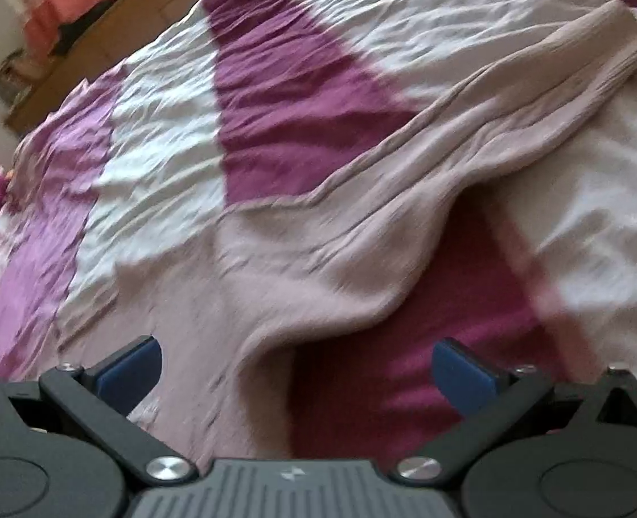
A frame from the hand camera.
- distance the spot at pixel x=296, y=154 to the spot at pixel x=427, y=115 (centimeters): 11
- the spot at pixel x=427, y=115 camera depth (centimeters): 26
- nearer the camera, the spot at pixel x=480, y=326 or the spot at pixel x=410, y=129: spot at pixel x=480, y=326
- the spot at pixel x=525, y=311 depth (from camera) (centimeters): 16
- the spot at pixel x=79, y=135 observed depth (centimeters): 88
